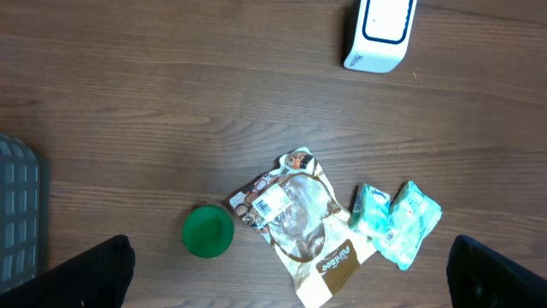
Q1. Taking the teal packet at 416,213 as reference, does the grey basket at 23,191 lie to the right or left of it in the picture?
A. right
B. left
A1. B

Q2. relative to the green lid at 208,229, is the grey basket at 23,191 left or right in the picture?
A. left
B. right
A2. A

